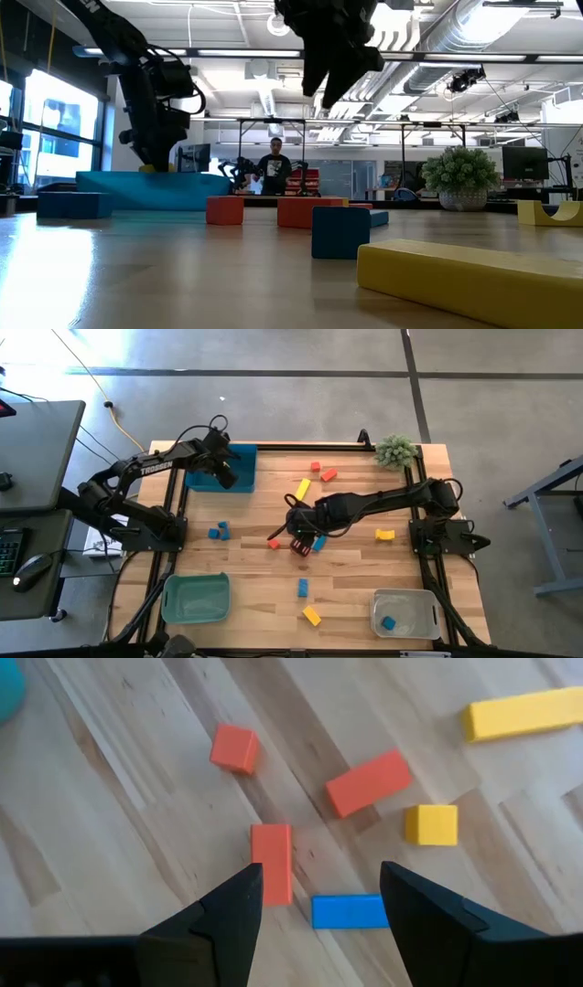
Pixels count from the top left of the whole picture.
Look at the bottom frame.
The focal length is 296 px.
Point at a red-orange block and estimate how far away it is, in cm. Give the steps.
Pixel: (271, 863)
Opposite edges: (271, 825), (274, 906)
Size in the image = √((274 − 271)² + (906 − 825)²) = 81 px
Actual size ≈ 6.1 cm
Distance = focal length × actual size ÷ size in the image = 296 × 6.1 ÷ 81 = 22.3 cm
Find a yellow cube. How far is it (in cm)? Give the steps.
Pixel: (431, 825)
Opposite edges: (431, 804), (431, 845)
Size in the image = 845 − 804 = 41 px
Actual size ≈ 3.1 cm
Distance = focal length × actual size ÷ size in the image = 296 × 3.1 ÷ 41 = 22.4 cm
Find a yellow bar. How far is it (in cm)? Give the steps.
Pixel: (527, 713)
Opposite edges: (520, 695), (526, 734)
Size in the image = √((526 − 520)² + (734 − 695)²) = 39 px
Actual size ≈ 3.2 cm
Distance = focal length × actual size ÷ size in the image = 296 × 3.2 ÷ 39 = 24.3 cm
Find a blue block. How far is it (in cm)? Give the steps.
Pixel: (350, 912)
Opposite edges: (349, 895), (349, 928)
Size in the image = 928 − 895 = 33 px
Actual size ≈ 2.7 cm
Distance = focal length × actual size ÷ size in the image = 296 × 2.7 ÷ 33 = 24.2 cm
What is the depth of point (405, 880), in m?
0.087
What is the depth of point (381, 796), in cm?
22.1
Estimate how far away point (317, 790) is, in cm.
25.3
